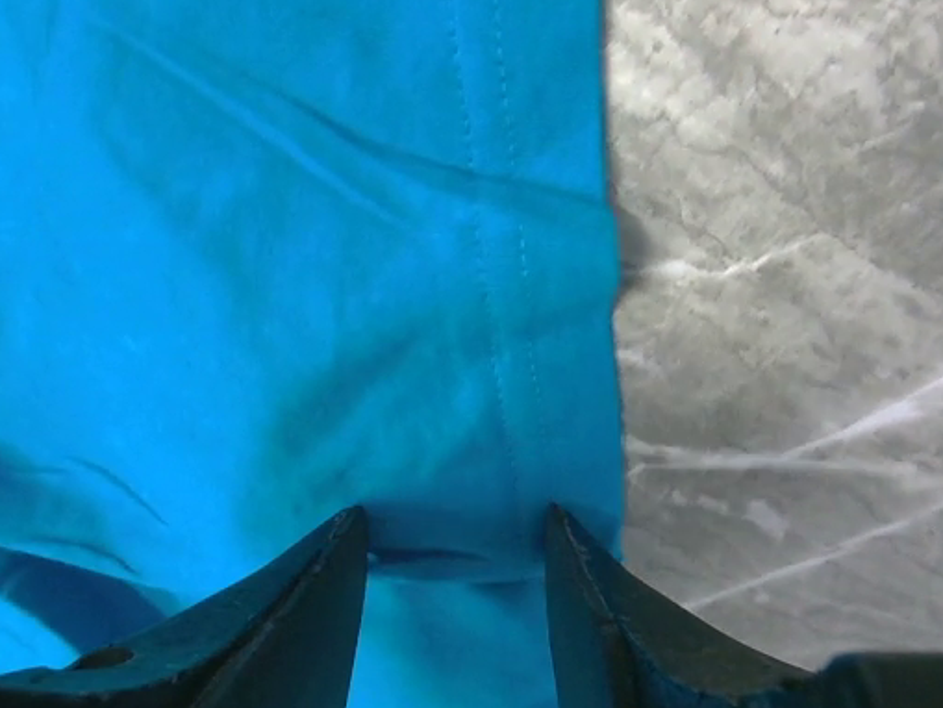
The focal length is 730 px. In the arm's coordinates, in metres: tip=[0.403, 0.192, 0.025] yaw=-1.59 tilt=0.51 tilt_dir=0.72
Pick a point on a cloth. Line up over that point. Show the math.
Cloth: at (236, 267)
Going straight down, the gripper lands at: (454, 524)
Gap right in the image ~ -0.044 m
Gap up in the image ~ 0.049 m
Image right, in the arm's axes = (cos(yaw), sin(yaw)) = (cos(-1.59), sin(-1.59)) = (-0.019, -1.000)
Image up, in the arm's axes = (-sin(yaw), cos(yaw)) = (1.000, -0.019)
Move = gap right * image right + gap up * image up = -0.044 * (-0.019, -1.000) + 0.049 * (1.000, -0.019) = (0.050, 0.043) m
New position = tip + move = (0.403, 0.192) + (0.050, 0.043) = (0.453, 0.235) m
Distance to move = sqrt(0.050**2 + 0.043**2) = 0.066 m
Lined up to begin with (within 0.02 m)? 0.066 >= 0.02, so no
